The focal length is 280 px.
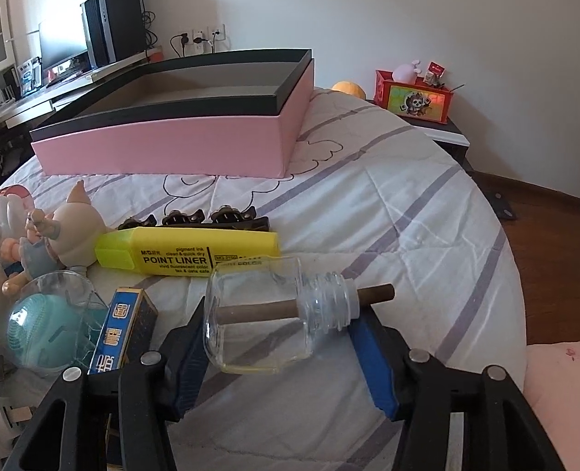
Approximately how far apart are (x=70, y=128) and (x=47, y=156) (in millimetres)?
66

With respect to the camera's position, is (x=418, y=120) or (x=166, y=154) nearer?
(x=166, y=154)

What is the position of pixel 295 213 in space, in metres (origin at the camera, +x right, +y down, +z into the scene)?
(0.003, -0.013, 0.163)

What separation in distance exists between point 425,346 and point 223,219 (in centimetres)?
11.3

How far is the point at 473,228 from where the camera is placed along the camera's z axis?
15.1cm

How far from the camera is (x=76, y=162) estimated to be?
0.684ft

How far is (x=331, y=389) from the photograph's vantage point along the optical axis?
92 mm

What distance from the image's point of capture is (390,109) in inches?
41.99

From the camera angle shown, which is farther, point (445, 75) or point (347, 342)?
point (445, 75)

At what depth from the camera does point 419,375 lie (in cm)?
6.5

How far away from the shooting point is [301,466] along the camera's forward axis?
72 millimetres

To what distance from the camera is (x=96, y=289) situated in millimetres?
126

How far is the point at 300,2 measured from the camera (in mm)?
940

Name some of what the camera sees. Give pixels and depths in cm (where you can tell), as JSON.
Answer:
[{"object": "blue card box", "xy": [121, 331], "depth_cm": 9.5}, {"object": "clear dome", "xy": [43, 322]}, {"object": "pig figurine", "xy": [67, 234], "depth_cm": 11.7}, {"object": "yellow highlighter", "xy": [191, 252], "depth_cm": 12.5}, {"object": "clear glass bottle", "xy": [260, 317]}]

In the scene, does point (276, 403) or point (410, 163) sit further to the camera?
point (410, 163)

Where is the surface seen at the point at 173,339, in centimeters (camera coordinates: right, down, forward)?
(-3.8, 3.4, 8.3)

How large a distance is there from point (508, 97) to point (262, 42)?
1307mm

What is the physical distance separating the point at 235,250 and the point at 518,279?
0.529 ft
